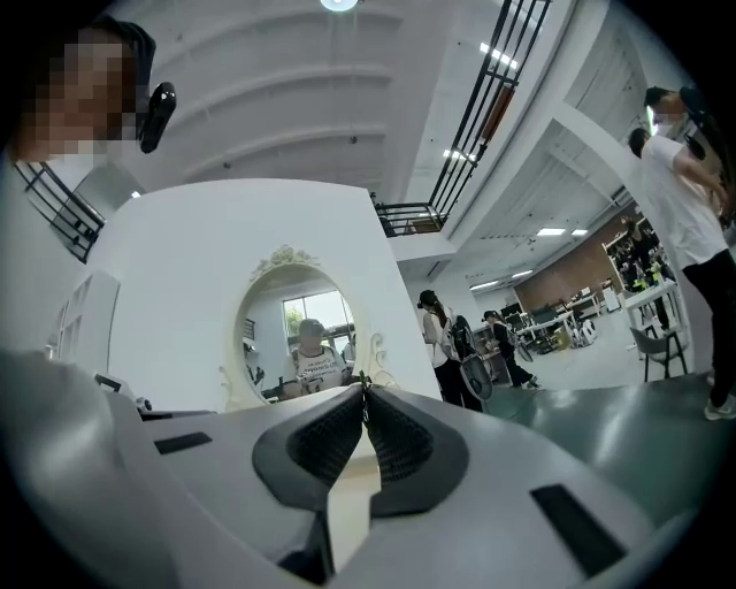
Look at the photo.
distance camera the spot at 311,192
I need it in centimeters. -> 90.2cm
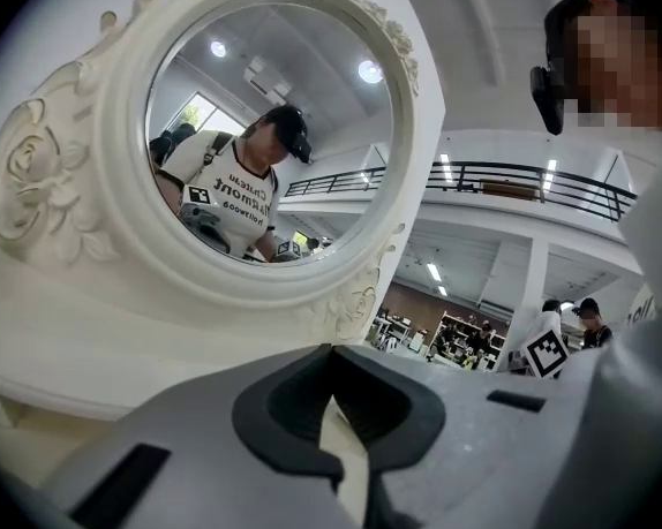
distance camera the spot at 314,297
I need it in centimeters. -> 26.8cm
